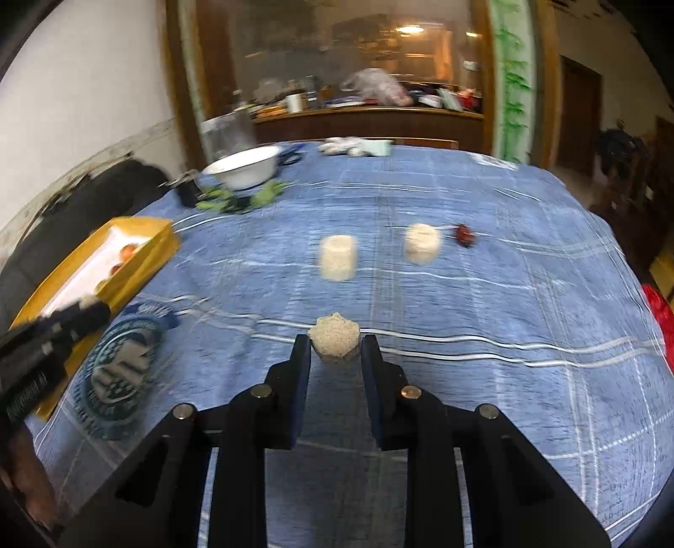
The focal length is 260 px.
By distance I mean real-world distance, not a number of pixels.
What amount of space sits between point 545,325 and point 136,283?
1.377 ft

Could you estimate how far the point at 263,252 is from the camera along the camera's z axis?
0.865 ft

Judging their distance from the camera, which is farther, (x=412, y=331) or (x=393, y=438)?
(x=412, y=331)

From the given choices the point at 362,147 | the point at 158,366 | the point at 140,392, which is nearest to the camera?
the point at 140,392

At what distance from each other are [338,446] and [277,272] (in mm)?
168

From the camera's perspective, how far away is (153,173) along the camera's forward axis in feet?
3.313

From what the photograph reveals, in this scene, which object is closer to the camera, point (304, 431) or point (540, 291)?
point (304, 431)

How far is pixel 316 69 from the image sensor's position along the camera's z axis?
844 mm

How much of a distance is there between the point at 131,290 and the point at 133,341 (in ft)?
0.259

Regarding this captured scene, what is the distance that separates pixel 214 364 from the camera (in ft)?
0.563

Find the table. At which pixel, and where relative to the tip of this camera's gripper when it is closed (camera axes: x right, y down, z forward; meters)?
(526, 295), offset (0.172, -0.021, 0.057)

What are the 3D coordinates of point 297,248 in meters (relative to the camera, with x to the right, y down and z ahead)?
(-0.038, -0.031, 0.266)

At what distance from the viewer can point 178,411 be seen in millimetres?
63

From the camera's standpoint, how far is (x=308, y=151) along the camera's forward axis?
587mm

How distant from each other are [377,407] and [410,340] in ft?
0.357

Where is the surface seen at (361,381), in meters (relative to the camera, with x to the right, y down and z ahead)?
(0.018, 0.065, 0.155)

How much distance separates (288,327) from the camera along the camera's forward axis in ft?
0.641

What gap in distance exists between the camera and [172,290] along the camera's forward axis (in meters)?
0.244
